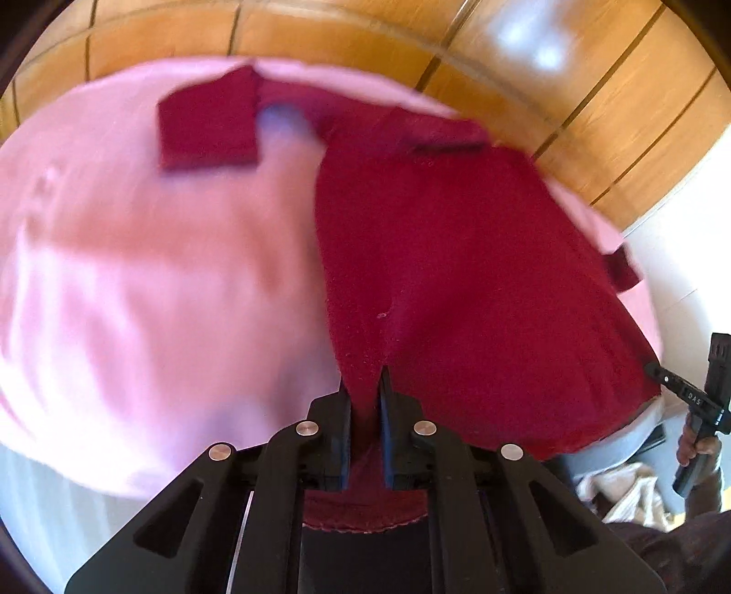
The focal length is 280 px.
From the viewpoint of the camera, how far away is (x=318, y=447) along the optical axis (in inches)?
2.79

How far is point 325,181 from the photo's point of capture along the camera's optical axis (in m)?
0.218

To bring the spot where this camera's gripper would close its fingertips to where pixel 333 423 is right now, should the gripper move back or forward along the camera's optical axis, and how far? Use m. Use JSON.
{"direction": "back", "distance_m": 0.051}

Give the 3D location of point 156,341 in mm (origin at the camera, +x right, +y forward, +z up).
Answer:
(-115, 121, -21)

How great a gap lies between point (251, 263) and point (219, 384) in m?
0.077

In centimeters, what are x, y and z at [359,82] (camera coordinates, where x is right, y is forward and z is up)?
(-1.1, 38.5, 39.3)

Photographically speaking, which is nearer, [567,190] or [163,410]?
[163,410]

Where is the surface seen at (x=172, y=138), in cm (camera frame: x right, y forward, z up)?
(-18.4, 18.4, 15.7)

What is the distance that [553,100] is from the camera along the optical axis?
1.414 ft

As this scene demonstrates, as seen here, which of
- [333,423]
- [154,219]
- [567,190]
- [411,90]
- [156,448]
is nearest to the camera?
[333,423]

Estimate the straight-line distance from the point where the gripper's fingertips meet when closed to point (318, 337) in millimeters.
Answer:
49

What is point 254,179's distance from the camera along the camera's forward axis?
203mm

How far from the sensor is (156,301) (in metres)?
0.129

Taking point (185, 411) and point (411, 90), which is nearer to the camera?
point (185, 411)

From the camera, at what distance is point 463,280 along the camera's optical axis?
0.669ft

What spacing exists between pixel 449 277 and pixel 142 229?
0.739 ft

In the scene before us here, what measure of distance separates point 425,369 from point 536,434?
104mm

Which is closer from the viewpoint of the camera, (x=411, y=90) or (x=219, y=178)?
(x=219, y=178)

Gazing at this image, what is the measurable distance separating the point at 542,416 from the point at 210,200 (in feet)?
0.979

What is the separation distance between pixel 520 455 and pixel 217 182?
0.816 feet

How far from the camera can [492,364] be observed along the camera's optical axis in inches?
7.04

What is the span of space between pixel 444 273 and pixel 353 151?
0.499 feet

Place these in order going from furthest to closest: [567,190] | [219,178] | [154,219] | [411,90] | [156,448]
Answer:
[567,190] > [411,90] > [219,178] > [154,219] > [156,448]

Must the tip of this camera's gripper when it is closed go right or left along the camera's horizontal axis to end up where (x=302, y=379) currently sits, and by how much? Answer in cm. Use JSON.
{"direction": "left", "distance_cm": 3.5}

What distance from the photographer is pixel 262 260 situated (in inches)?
6.68

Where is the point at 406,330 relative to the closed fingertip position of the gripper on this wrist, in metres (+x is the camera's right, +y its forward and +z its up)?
(0.025, 0.039, 0.019)

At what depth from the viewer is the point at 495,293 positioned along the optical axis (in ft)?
0.691
